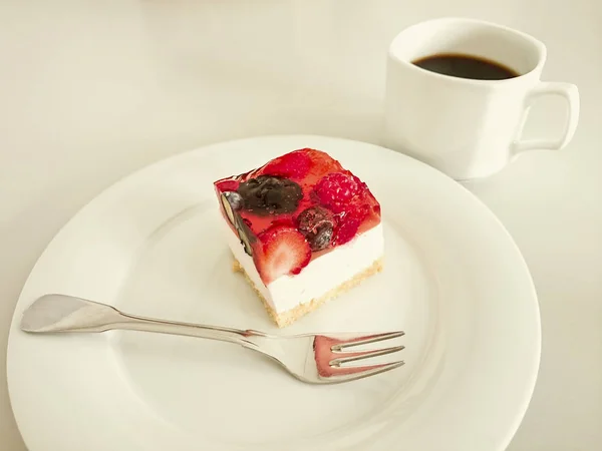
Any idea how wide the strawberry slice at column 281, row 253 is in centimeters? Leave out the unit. 2.1
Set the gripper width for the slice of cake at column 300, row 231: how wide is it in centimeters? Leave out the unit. 6.1
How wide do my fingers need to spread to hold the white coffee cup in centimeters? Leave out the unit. 7.3
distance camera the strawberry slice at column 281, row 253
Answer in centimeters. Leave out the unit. 32.5
